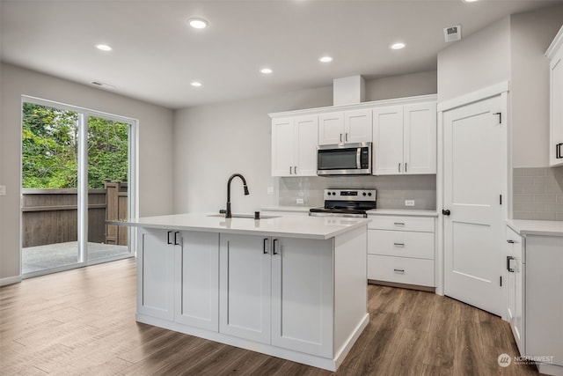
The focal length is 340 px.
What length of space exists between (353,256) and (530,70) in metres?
2.20

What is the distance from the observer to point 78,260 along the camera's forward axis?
192 inches

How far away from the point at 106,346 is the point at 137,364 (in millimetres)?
405

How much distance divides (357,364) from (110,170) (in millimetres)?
4725

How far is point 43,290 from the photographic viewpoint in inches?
147

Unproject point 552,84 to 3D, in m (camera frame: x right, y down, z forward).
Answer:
(2.15, -0.82, 2.67)

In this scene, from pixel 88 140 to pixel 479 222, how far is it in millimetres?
5155

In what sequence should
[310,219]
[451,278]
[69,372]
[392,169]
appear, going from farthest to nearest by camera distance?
1. [392,169]
2. [451,278]
3. [310,219]
4. [69,372]

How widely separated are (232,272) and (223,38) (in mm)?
2318

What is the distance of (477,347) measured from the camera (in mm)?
2391

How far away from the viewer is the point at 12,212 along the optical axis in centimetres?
403

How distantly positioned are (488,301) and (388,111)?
2331mm

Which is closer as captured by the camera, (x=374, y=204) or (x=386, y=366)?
(x=386, y=366)

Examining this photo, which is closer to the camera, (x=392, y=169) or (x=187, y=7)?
(x=187, y=7)

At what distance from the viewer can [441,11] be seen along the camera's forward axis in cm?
287

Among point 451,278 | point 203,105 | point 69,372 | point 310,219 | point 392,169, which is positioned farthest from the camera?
point 203,105

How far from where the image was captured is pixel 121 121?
5.54 metres

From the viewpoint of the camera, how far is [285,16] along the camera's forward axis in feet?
9.63

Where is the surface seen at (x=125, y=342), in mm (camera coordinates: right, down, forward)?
(-1141, 1125, 2457)

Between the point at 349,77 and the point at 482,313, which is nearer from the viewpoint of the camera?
the point at 482,313

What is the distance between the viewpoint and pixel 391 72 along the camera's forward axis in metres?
4.40

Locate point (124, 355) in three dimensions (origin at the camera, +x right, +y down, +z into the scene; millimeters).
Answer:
(-1058, 1126, 2266)

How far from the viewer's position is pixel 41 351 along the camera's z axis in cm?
232
